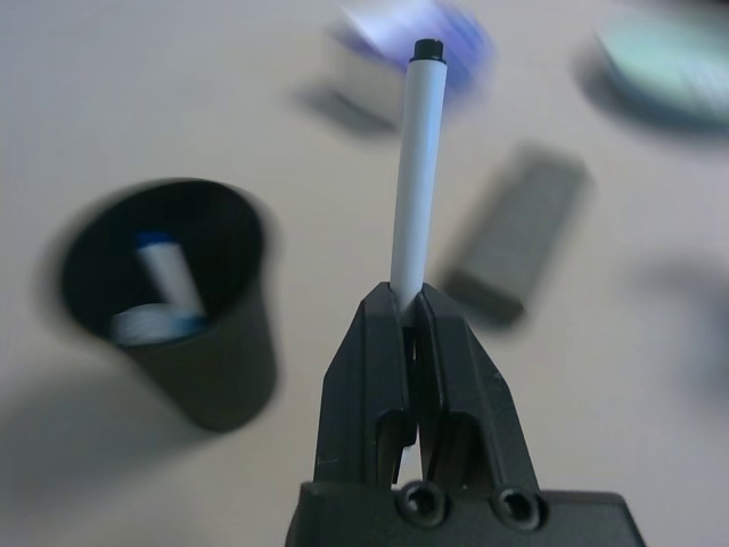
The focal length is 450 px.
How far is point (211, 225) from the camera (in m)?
0.21
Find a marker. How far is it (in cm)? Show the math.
Location: (412, 170)
Edge pixels: (400, 308), (430, 39)
Size in the image = sqrt((430 - 400)**2 + (308 - 39)**2) = 271 px
True size ~ 6.7 cm
Distance from the camera = focal length * true size / size in the image = 450 * 6.7 / 271 = 11.1 cm
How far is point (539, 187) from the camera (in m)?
0.40
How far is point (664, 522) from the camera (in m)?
0.23
